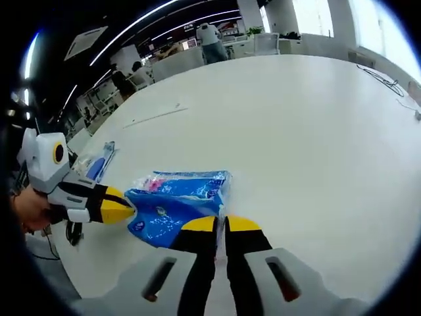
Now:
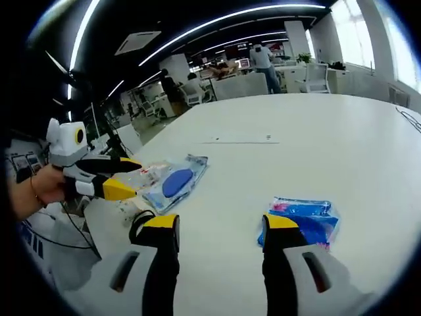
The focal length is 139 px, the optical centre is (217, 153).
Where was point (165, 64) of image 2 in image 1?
[116, 58]
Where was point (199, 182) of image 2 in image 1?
[107, 168]
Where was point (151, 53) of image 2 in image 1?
[101, 50]
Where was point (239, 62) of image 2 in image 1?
[186, 43]
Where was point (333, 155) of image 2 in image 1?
[253, 107]
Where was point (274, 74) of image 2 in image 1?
[223, 50]
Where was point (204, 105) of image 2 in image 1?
[140, 91]
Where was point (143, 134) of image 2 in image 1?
hidden
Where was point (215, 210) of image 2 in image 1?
hidden
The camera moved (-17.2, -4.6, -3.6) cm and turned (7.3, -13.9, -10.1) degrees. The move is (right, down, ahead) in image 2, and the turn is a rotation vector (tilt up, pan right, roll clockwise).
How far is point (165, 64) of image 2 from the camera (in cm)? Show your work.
In image 1: (116, 58)
Lens distortion: too large to triangulate
Depth by eye ≈ 451.1 cm
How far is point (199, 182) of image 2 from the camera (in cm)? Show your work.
In image 1: (107, 168)
Lens distortion: too large to triangulate
Depth by eye ≈ 37.6 cm
